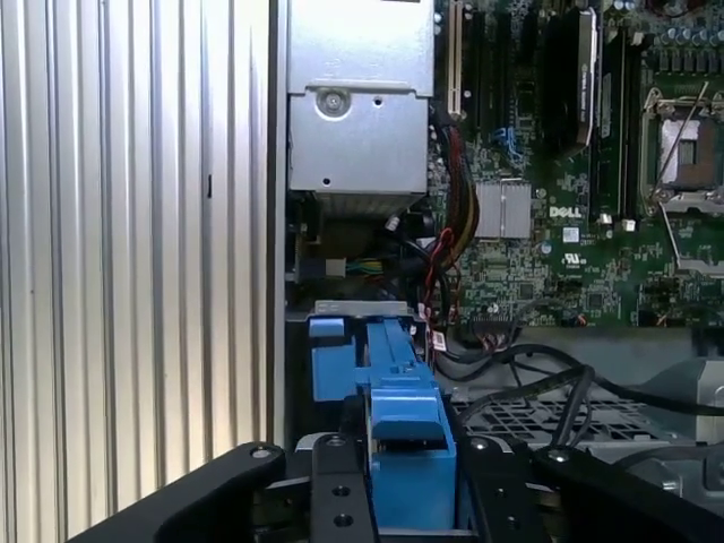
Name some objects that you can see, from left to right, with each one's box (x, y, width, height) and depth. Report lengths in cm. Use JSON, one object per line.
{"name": "silver metal power supply", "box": [287, 0, 147, 217], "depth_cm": 19.8}
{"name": "black cable", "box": [436, 352, 64, 31], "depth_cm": 35.9}
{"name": "black cable", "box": [443, 348, 48, 17], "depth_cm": 34.8}
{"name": "green motherboard", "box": [455, 0, 269, 326], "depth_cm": 34.0}
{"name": "black cable", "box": [507, 298, 60, 47], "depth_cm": 35.0}
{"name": "black cable", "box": [612, 442, 112, 29], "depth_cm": 24.9}
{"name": "metal CPU socket", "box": [658, 118, 64, 73], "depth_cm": 35.9}

